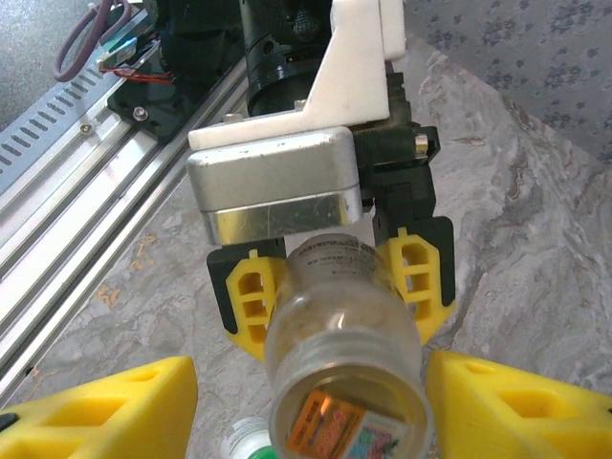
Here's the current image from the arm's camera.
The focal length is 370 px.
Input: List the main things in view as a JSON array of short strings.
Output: ["robot arm with black and yellow gripper", "clear bottle", "yellow gripper fingers at the photo's lower edge", "metal rails", "grey marbled surface", "small container with green inside", "purple cable", "grey patterned surface"]
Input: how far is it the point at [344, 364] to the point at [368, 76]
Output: 6.7 centimeters
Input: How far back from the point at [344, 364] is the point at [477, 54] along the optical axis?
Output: 49.2 centimeters
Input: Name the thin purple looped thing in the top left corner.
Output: A cable
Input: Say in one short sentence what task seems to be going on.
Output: A robot gripper is holding a clear bottle, seemingly to pass it to a second gripper.
